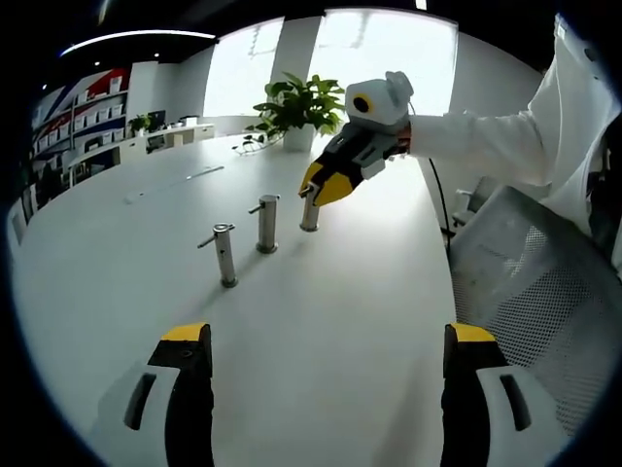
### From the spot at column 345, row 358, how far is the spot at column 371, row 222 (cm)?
about 25.3 cm

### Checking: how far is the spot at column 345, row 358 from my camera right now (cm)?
about 14.3 cm

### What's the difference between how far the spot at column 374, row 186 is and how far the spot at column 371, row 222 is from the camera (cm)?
about 19.8 cm

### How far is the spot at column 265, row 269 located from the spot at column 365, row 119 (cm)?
about 22.0 cm

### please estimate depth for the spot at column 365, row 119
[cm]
about 22.9 cm

